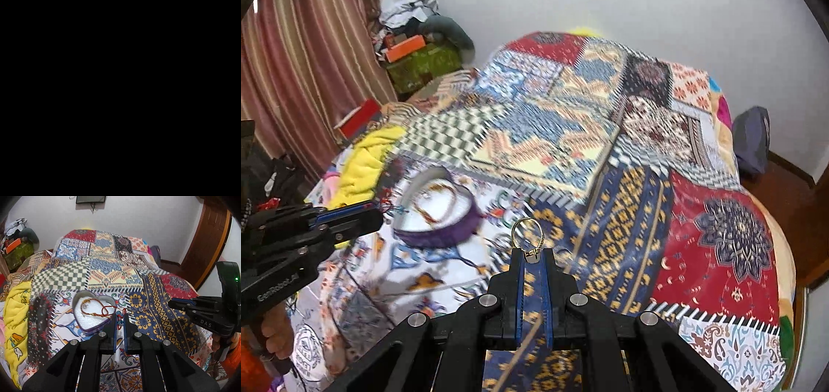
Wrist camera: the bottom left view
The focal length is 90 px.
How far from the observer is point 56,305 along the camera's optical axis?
193 millimetres

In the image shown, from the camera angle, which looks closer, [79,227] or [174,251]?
[79,227]

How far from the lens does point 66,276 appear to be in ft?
0.800

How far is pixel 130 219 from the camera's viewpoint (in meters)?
1.068

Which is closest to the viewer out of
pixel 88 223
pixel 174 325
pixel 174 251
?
pixel 174 325

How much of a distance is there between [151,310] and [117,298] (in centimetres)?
10.4

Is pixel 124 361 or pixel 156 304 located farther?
pixel 156 304

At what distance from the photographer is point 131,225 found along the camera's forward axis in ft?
3.783

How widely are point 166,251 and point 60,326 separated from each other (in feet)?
6.748

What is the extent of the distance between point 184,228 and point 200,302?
2.053 meters

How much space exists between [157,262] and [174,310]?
1363 mm

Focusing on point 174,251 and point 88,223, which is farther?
point 174,251

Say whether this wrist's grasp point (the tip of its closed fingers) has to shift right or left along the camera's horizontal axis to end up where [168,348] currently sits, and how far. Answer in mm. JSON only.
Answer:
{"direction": "right", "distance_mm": 39}

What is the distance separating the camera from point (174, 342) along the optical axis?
0.183 m

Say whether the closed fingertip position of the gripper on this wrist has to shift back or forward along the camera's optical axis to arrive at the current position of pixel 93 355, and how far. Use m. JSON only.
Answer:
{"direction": "back", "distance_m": 0.076}

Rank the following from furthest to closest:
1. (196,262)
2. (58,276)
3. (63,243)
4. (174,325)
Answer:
(196,262), (63,243), (58,276), (174,325)

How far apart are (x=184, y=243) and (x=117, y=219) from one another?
60.72 inches

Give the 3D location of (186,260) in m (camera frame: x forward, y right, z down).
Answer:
(1.625, 1.510, -0.744)

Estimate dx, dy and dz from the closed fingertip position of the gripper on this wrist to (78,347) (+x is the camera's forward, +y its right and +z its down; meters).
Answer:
(-0.068, -0.036, 0.012)

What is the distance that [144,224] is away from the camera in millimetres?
1155

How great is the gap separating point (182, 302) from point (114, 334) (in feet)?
0.439

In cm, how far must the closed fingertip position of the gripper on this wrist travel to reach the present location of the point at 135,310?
12.8

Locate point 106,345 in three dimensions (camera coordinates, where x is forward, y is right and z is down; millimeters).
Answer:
(71, -13, 45)

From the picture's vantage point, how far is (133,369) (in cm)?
12.9

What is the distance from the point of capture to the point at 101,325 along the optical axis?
0.171m

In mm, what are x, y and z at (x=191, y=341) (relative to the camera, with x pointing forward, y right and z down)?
(165, 187, 128)

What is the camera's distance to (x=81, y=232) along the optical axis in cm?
55.1
